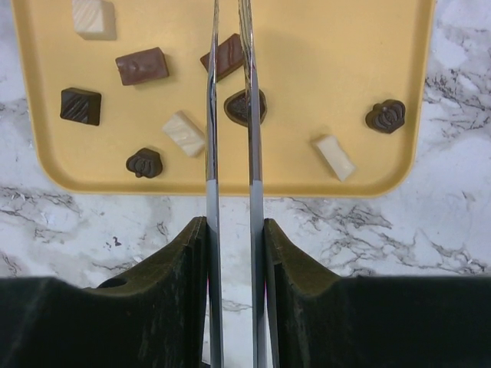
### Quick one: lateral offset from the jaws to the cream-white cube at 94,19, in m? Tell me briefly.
That's 0.106 m to the left.

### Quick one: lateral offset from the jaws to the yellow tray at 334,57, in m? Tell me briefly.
That's 0.073 m to the right.

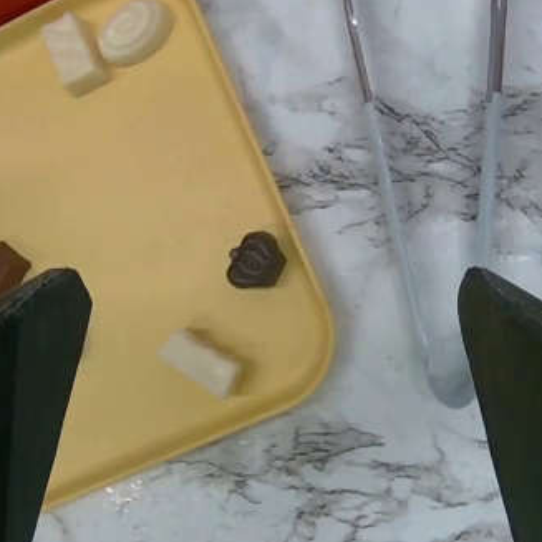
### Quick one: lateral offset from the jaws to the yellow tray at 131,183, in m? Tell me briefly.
That's 0.071 m to the left.

